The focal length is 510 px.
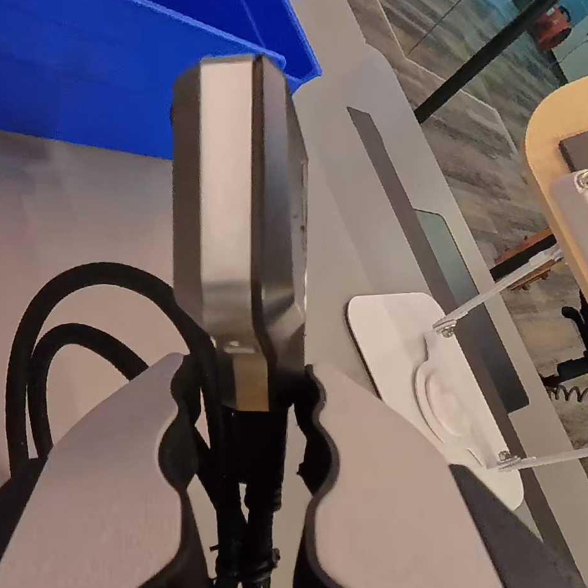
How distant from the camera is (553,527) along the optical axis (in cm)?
50.2

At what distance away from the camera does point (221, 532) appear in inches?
4.63

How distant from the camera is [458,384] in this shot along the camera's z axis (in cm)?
49.0

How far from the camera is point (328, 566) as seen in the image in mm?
66

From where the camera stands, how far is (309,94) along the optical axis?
23.52 inches

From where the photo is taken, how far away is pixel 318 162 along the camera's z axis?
0.537m

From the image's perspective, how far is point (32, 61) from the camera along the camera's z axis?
0.265 m

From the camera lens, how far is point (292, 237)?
9.5 centimetres
